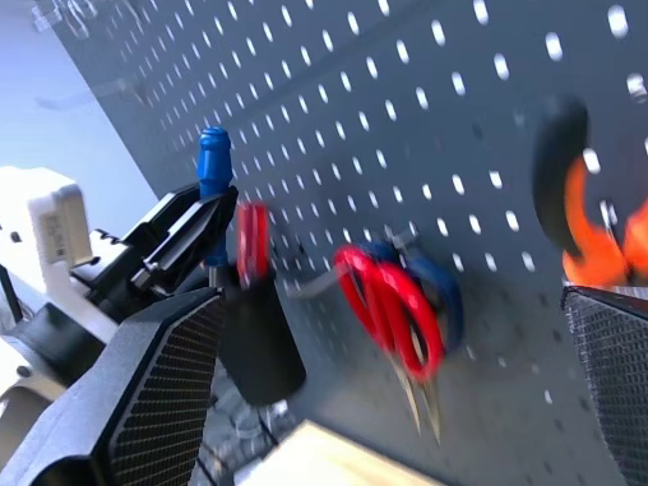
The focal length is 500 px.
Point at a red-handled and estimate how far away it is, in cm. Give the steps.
Pixel: (251, 240)
Edge pixels: (237, 243), (269, 243)
Apparent span = 269 - 237 = 32 px
Real span ≈ 2.5 cm
Depth = focal length * real span / apparent span = 500 * 2.5 / 32 = 39.1 cm
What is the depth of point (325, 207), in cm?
34.5
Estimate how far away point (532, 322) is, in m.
0.261
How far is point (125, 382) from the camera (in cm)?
6.7
